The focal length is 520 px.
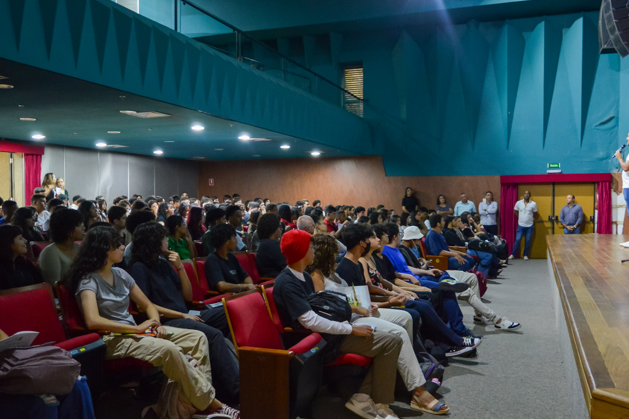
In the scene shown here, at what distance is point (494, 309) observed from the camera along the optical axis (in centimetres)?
661

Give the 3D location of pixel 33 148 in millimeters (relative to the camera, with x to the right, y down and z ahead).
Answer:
(-6301, -1363, 11622)

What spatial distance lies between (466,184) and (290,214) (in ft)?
25.8

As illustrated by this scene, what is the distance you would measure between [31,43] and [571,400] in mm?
5139

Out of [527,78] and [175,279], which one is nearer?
[175,279]

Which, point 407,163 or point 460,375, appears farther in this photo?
point 407,163

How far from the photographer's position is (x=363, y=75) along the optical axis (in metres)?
15.1

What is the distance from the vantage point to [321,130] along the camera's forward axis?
1176 cm

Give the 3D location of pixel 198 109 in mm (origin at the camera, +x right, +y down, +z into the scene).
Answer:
(-1609, -1388, 7262)

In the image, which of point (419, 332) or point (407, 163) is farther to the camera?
point (407, 163)

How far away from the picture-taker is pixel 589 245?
836 cm

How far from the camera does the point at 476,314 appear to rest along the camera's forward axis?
19.4 ft

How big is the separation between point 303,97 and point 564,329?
26.0 ft

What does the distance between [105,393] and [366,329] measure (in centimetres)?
185

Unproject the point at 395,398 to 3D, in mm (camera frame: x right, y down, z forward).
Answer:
(568, 1325, 3618)

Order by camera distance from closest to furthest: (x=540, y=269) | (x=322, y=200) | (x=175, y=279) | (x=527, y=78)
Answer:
(x=175, y=279)
(x=540, y=269)
(x=527, y=78)
(x=322, y=200)

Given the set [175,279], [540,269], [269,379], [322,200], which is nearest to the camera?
[269,379]

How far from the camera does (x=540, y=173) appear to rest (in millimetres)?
13439

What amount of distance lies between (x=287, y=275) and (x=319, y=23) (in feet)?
39.4

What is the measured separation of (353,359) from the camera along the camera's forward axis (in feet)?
10.5

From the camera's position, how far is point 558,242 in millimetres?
9276

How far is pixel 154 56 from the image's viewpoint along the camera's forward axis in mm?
6330

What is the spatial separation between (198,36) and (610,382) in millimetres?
10585
